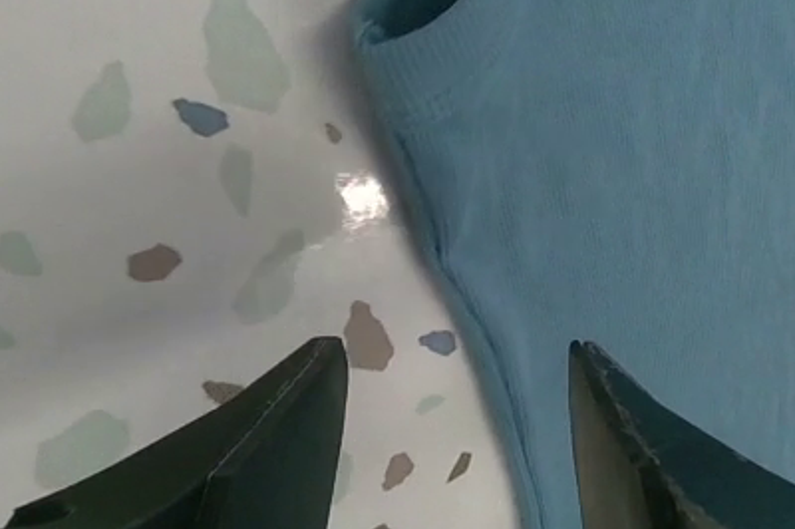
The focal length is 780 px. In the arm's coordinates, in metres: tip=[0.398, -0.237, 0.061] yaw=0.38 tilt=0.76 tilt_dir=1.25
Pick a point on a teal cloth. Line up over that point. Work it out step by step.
Teal cloth: at (730, 18)
Going straight down, the gripper lands at: (358, 279)
Error right in the image ≈ 0.121 m
Error up in the image ≈ 0.060 m
Image right, in the arm's axes = (cos(yaw), sin(yaw)) = (cos(0.38), sin(0.38)) = (0.929, 0.371)
Image up, in the arm's axes = (-sin(yaw), cos(yaw)) = (-0.371, 0.929)
Move = error right * image right + error up * image up = 0.121 * (0.929, 0.371) + 0.060 * (-0.371, 0.929) = (0.090, 0.101) m
Target = tip + move = (0.398, -0.237) + (0.090, 0.101) = (0.488, -0.136) m
Length of the move = sqrt(0.090^2 + 0.101^2) = 0.135 m
Already lined up (within 0.02 m)? 0.135 >= 0.02, so no
